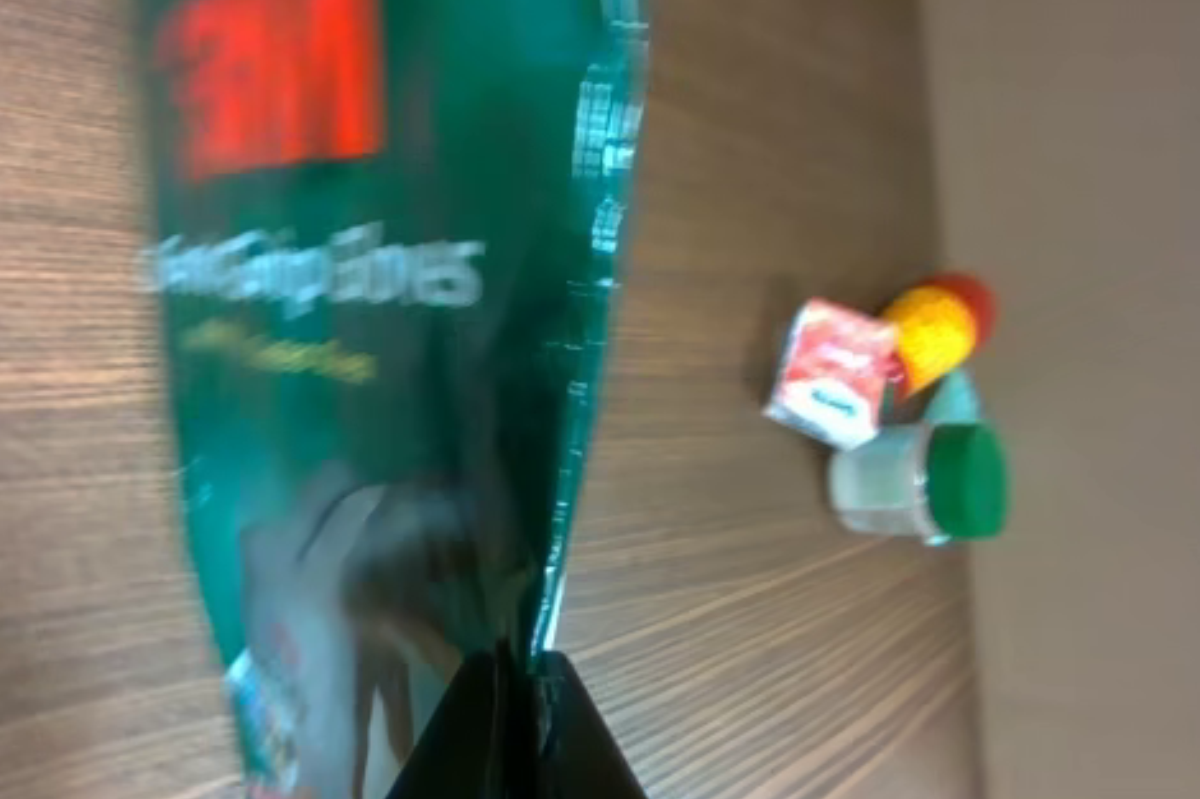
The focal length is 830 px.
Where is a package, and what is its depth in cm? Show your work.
Pixel: (841, 340)
Opposite edges: (815, 437), (857, 311)
Apparent span = sqrt((857 - 815)^2 + (437 - 311)^2) = 133 px
Physical span ≈ 7.4 cm
Depth = focal length * physical span / apparent span = 830 * 7.4 / 133 = 46.2 cm
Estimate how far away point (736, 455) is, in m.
0.45
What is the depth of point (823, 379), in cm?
45.0
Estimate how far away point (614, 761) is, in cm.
6.7
